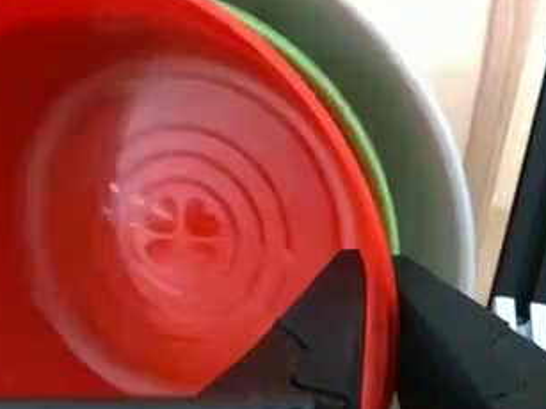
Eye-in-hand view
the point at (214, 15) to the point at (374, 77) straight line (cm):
3.7
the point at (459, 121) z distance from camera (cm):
18.5
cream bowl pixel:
(431, 134)
